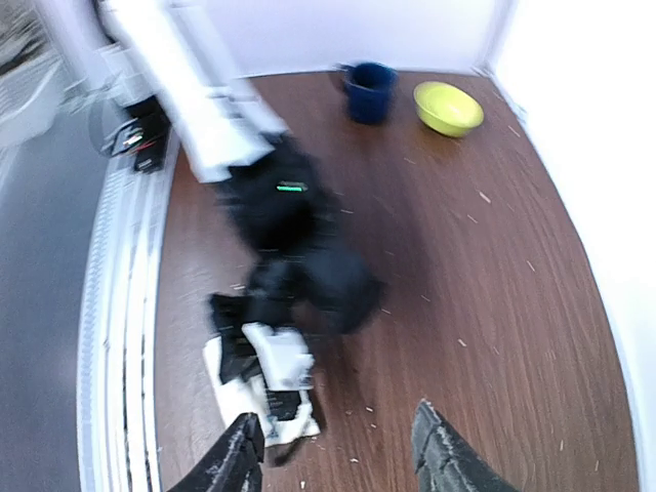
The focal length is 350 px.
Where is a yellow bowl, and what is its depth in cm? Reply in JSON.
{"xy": [447, 109], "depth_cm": 61.4}
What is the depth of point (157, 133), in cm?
56.7
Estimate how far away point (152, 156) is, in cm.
55.0
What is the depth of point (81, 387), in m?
0.370
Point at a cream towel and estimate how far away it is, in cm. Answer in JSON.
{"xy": [236, 396], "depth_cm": 38.4}
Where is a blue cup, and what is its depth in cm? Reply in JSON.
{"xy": [372, 91], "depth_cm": 54.1}
